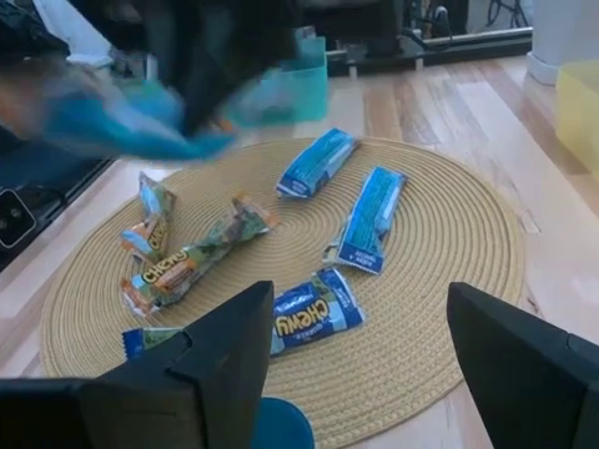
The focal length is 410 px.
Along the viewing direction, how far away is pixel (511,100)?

Around 49.7 centimeters.

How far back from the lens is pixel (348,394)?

Around 20.1 centimeters.

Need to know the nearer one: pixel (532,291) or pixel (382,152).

Pixel (532,291).

